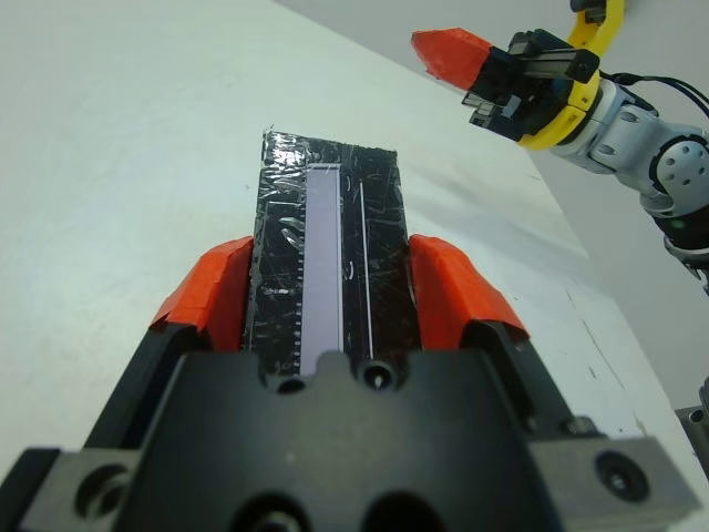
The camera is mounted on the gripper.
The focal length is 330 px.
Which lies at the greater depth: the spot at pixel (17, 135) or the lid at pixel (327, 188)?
spot at pixel (17, 135)
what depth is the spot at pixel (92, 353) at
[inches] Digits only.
4.9
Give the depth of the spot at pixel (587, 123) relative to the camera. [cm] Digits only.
23.7
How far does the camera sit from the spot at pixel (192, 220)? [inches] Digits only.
7.4
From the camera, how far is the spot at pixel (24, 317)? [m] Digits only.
0.124
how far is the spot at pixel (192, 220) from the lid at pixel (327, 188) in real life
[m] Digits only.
0.096
